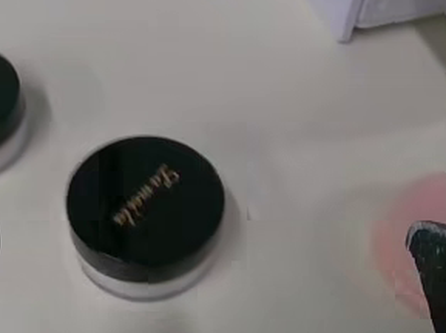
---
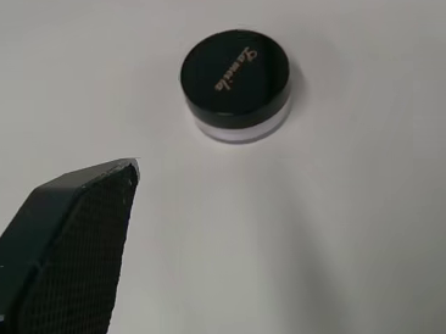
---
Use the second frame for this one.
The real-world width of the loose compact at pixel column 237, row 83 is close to 0.05 m.
